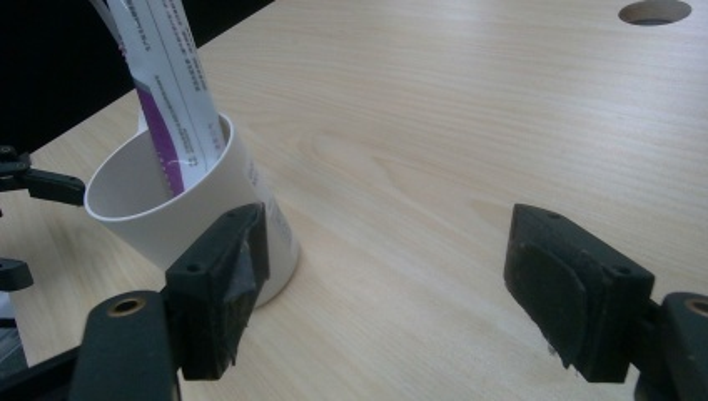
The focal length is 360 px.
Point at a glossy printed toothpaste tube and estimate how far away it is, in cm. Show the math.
Position in the image: (151, 20)
Edges: (140, 98), (204, 77)
Size in pixels = sqrt((204 - 140)^2 + (98 - 77)^2) = 67 px
True size ≈ 3.2 cm
Depth = focal length * true size / size in pixels = 360 * 3.2 / 67 = 17.2 cm
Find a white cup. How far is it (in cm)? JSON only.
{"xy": [157, 221], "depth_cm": 14.8}
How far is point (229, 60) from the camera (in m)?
0.48
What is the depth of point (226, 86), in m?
0.43
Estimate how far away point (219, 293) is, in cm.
7.0
